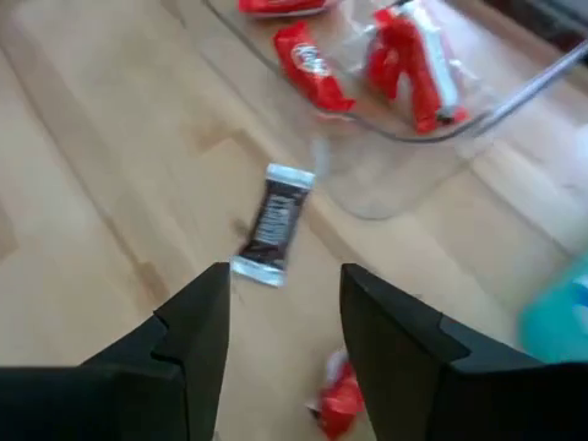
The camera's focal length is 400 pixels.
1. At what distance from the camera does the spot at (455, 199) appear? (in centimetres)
Approximately 26.9 cm
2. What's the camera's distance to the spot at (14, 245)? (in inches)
Approximately 10.1 in
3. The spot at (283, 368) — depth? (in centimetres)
Approximately 22.7 cm
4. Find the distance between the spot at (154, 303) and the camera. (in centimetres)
Approximately 24.2 cm
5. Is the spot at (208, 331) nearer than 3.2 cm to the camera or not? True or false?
False
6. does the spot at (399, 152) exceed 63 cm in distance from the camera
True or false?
False
